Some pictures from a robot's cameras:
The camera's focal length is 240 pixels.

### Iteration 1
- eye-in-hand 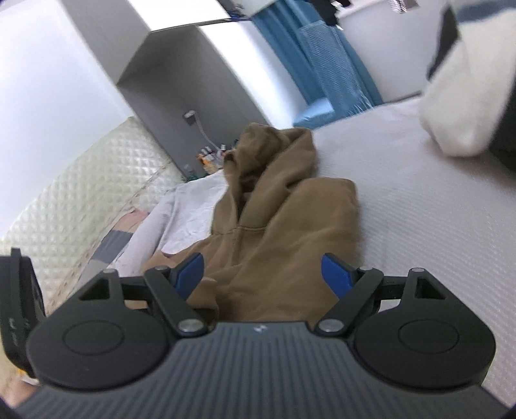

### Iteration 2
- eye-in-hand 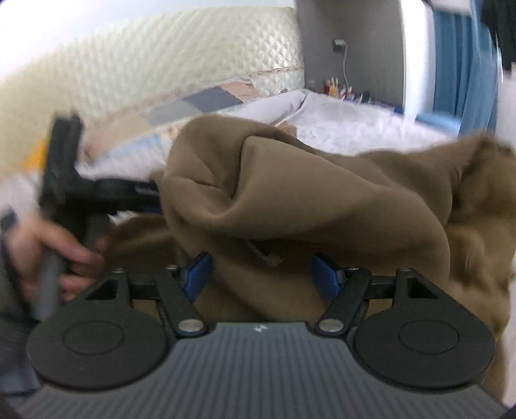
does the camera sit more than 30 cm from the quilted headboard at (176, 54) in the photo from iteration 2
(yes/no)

Yes

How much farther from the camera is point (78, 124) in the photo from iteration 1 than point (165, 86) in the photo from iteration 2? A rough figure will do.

21 cm

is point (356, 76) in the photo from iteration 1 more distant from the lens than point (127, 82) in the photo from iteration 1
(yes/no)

Yes

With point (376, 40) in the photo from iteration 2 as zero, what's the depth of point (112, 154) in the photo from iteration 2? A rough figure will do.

-55 cm

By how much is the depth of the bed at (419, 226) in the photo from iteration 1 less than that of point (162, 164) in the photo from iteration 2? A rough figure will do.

28 cm

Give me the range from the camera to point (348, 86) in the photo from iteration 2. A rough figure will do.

143 cm

